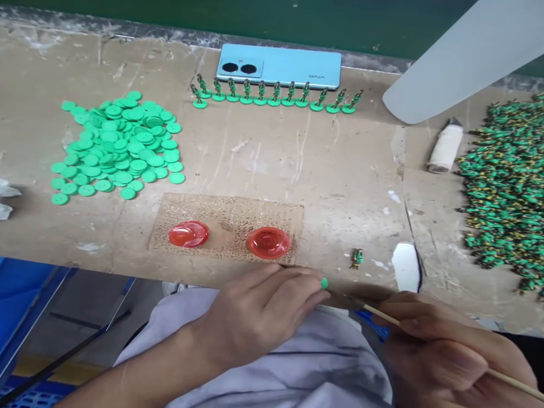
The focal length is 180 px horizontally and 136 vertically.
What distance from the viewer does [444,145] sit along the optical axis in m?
0.242

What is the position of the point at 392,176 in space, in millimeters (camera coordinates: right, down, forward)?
(145, -44, 238)

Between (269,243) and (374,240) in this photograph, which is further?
(374,240)

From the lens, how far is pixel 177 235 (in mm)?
150

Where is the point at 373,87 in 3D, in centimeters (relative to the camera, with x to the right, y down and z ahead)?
(13.6, -20.9, 26.3)

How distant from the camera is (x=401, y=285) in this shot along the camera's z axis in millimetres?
210

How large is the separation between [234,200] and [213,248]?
0.239 ft

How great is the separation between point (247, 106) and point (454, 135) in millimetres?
261

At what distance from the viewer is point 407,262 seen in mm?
217

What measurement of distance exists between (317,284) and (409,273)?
0.131m

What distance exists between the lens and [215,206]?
193 millimetres

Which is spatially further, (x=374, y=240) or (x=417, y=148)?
(x=417, y=148)

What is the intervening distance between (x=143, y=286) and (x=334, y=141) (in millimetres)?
984

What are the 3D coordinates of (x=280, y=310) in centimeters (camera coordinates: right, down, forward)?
(0.5, 9.7, 12.3)

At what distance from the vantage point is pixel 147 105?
20.6 centimetres

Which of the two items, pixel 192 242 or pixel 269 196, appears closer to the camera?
pixel 192 242

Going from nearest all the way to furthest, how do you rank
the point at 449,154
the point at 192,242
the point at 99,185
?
1. the point at 192,242
2. the point at 99,185
3. the point at 449,154

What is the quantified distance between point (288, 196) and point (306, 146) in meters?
0.089

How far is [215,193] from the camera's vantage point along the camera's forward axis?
0.201 m

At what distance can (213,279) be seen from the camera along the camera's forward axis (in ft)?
0.592

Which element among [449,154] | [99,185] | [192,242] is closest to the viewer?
[192,242]

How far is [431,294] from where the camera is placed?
0.209 m

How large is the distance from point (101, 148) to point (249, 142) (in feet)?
0.564
